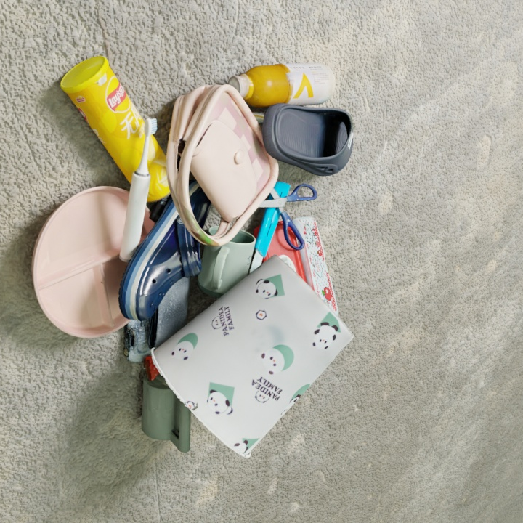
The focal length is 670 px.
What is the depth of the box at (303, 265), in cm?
121.2
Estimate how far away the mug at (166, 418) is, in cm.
115.6
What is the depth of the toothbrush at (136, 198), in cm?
94.9
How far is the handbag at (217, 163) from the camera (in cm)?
98.3
